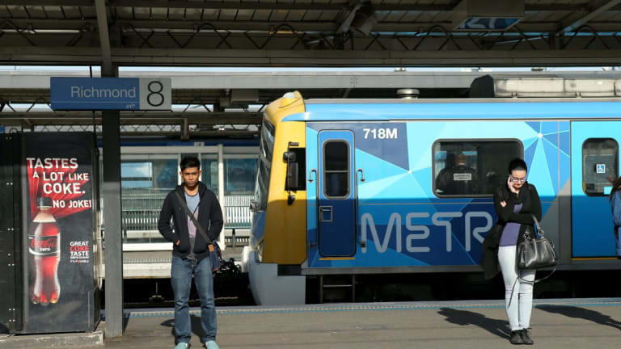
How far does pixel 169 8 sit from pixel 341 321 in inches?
153

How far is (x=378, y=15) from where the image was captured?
8727 millimetres

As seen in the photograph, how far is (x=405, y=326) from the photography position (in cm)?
737

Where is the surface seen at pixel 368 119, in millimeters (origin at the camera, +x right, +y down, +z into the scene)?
(732, -691, 9242)

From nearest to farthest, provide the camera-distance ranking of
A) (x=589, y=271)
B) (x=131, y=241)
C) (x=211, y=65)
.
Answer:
1. (x=211, y=65)
2. (x=589, y=271)
3. (x=131, y=241)

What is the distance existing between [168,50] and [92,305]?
2.85 meters

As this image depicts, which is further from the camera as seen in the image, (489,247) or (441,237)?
(441,237)

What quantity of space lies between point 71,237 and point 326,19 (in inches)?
160

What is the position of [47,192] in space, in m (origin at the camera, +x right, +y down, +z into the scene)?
(-2.33, 0.16, 6.46)

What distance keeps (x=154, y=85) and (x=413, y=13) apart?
3524 millimetres

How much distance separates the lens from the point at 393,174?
923 centimetres

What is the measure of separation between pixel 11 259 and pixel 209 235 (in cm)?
177

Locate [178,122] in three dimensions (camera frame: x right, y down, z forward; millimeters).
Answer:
(-3394, -1339, 18734)

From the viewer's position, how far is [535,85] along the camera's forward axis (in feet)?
31.8

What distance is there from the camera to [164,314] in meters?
7.93

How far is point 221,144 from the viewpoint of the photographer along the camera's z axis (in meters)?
19.7

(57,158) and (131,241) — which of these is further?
(131,241)

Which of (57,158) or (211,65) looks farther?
(211,65)

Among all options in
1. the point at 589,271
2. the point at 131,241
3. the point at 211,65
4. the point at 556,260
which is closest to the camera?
the point at 556,260

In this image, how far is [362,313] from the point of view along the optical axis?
7992 millimetres

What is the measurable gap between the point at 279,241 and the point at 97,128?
12.8m

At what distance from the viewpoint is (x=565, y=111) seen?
945cm

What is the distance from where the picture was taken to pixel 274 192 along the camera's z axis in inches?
359
